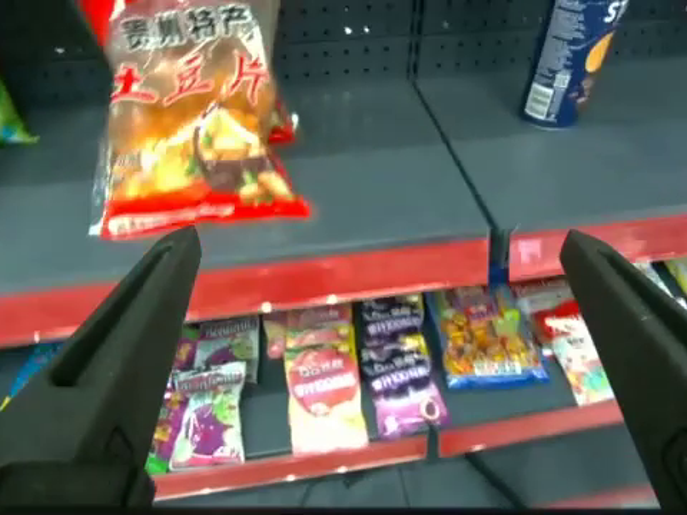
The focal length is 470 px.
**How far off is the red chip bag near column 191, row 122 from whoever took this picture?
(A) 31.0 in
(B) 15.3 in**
B

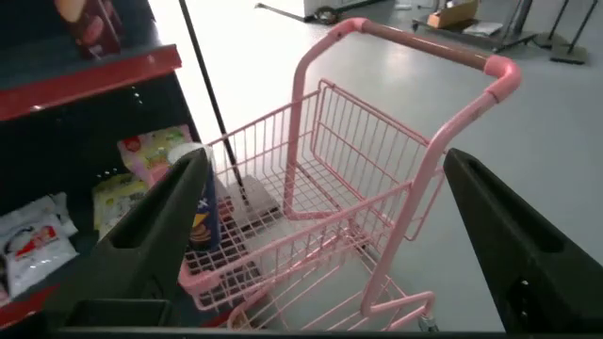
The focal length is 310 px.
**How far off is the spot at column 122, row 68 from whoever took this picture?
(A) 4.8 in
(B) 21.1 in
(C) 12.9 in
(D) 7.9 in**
B

